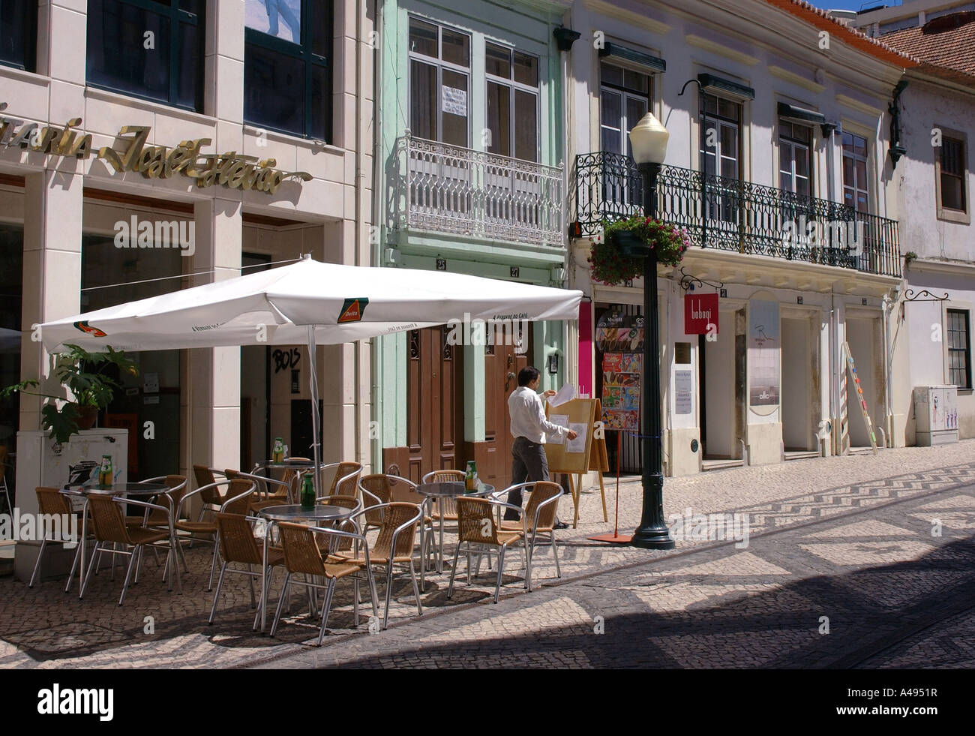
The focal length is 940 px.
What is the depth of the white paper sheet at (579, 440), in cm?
1052.3
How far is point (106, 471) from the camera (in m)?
7.918
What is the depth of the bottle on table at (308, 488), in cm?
675.8
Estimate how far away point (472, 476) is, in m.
7.895
